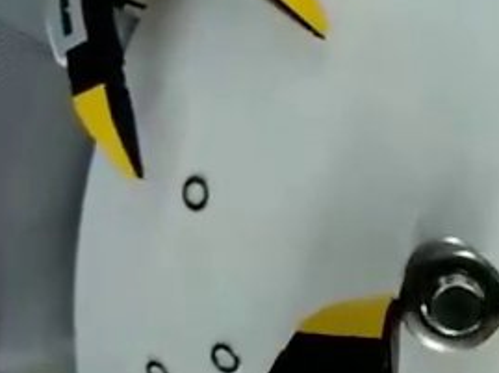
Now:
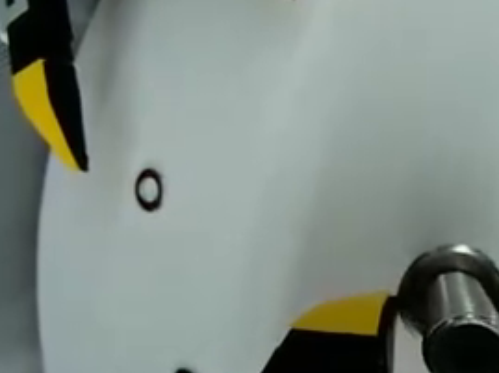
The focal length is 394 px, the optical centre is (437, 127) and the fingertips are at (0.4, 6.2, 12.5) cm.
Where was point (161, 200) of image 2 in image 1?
[206, 202]
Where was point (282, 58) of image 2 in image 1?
[311, 86]
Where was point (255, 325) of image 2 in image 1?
[275, 310]
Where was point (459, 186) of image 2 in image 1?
[454, 196]
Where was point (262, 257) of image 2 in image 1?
[292, 249]
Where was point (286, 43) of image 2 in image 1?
[312, 74]
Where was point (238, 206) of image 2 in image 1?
[273, 208]
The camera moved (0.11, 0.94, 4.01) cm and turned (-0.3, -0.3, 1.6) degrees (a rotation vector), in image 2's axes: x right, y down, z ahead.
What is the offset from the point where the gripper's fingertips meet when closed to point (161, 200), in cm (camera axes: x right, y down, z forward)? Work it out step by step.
Same point in image 1: (206, 202)
Lens distortion: too large to triangulate
Estimated depth ≈ 13.9 cm
Right of the camera ≈ -12.1 cm
Down from the camera ≈ 3.2 cm
From the fingertips = (right, down, depth) − fingertips = (-12.1, 3.2, 13.9) − (0.4, 6.2, 12.5) = (-12.5, -3.0, 1.4) cm
Would closing now pinch that exact spot? no
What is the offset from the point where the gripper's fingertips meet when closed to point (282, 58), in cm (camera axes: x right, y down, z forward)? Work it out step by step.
Same point in image 1: (311, 86)
Lens distortion: too large to triangulate
Estimated depth ≈ 15.2 cm
Right of the camera ≈ -6.4 cm
Down from the camera ≈ -2.8 cm
From the fingertips = (right, down, depth) − fingertips = (-6.4, -2.8, 15.2) − (0.4, 6.2, 12.5) = (-6.8, -9.0, 2.7) cm
Would closing now pinch that exact spot? no
